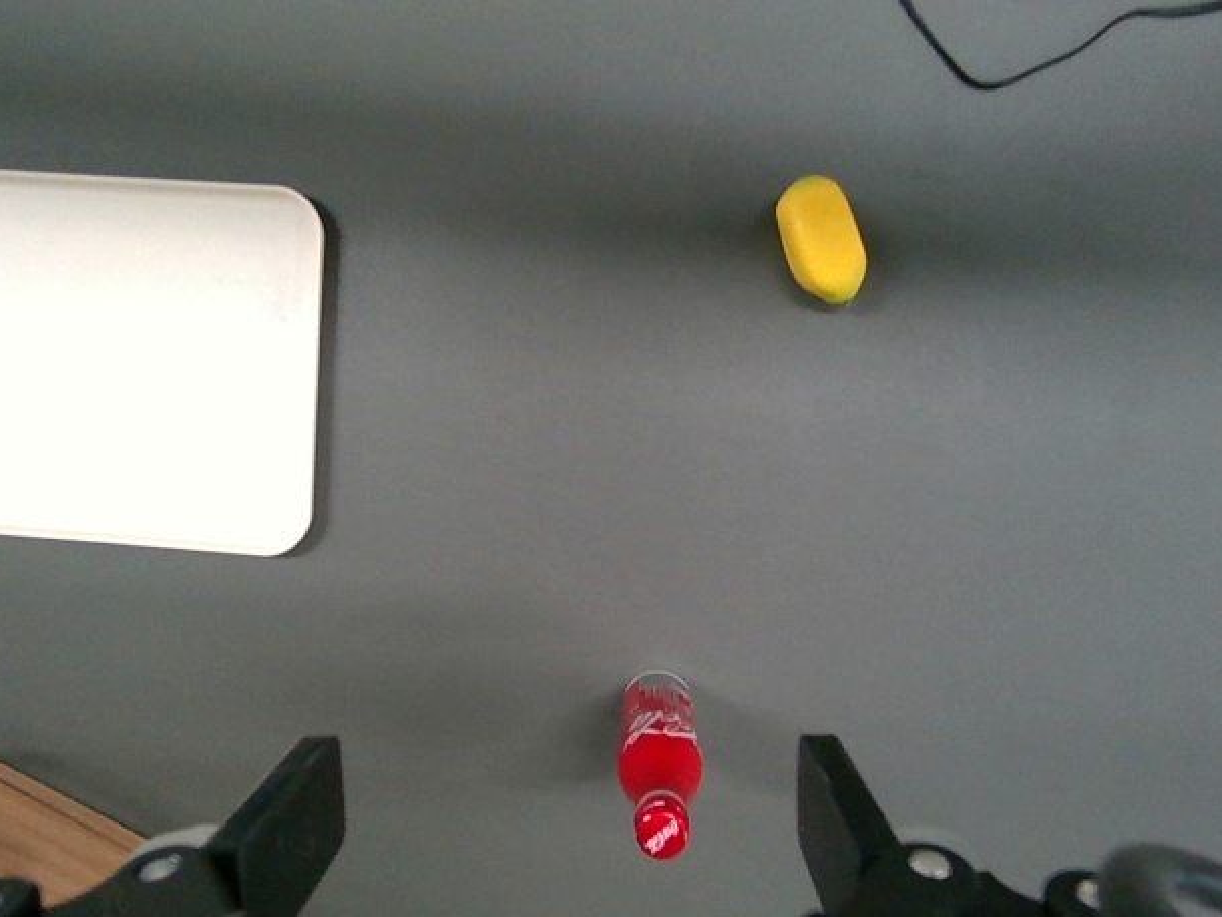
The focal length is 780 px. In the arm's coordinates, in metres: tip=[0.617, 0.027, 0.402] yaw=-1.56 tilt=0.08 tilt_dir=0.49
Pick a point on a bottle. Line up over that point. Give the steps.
Bottle: at (662, 763)
Going straight down, the gripper lands at: (621, 522)
Error right in the picture ≈ 0.025 m
Error up in the picture ≈ -0.123 m
Picture right, in the arm's axes = (cos(yaw), sin(yaw)) = (cos(-1.56), sin(-1.56)) = (0.011, -1.000)
Picture up, in the arm's axes = (-sin(yaw), cos(yaw)) = (1.000, 0.011)
Move = error right * picture right + error up * picture up = 0.025 * (0.011, -1.000) + (-0.123) * (1.000, 0.011) = (-0.123, -0.026) m
Target = tip + move = (0.617, 0.027) + (-0.123, -0.026) = (0.494, 0.001) m
Distance to move = sqrt((-0.123)^2 + (-0.026)^2) = 0.126 m
Already lined up (within 0.02 m)? 0.126 >= 0.02, so no
